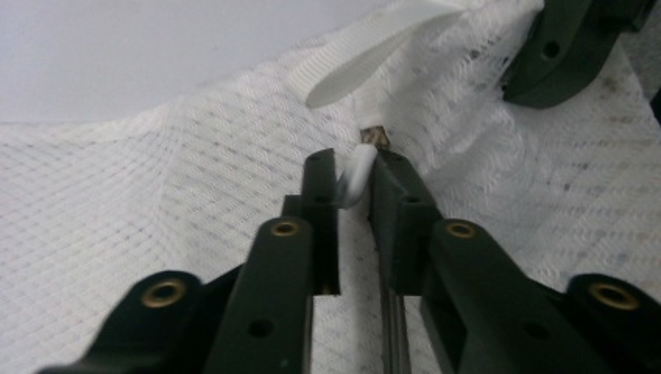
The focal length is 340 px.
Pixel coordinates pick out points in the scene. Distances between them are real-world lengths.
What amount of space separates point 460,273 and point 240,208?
117 mm

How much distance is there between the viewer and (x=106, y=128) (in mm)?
205

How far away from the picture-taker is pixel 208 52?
215 mm

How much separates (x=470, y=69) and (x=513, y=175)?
0.043 metres

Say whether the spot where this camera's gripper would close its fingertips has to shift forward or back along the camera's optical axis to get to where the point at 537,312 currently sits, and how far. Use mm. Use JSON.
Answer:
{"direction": "back", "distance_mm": 58}

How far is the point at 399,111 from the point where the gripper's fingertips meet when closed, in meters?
0.046

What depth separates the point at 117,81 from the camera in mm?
219

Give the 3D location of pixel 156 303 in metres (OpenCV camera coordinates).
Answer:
(-0.030, 0.020, 0.058)

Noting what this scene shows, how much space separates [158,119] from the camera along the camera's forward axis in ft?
0.642

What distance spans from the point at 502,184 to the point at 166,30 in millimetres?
226

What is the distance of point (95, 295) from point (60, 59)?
0.174 meters

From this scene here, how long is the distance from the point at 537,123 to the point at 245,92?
134mm

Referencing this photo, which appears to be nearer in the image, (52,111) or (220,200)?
(220,200)

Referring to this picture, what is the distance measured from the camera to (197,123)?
0.178 m

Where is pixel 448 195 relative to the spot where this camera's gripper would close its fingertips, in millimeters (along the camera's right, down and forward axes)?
(38, -3, 25)

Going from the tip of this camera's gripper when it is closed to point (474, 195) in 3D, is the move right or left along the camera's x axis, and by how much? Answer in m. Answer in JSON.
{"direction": "right", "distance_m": 0.047}

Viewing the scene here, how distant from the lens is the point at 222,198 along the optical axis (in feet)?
0.531

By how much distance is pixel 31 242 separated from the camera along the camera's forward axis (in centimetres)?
17.9

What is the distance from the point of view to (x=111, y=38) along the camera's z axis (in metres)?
0.229

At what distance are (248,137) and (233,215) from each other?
3.9 cm

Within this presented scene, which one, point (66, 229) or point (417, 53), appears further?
point (66, 229)

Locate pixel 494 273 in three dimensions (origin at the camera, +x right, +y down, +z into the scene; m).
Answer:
(0.031, 0.016, 0.063)

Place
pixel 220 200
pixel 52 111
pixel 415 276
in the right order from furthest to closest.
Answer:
pixel 52 111
pixel 220 200
pixel 415 276

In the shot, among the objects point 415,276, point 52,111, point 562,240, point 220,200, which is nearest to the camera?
point 415,276

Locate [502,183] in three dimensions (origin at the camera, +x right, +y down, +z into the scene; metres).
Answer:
(0.067, -0.001, 0.129)

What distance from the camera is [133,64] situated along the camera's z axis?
222 mm

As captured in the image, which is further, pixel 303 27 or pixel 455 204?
pixel 303 27
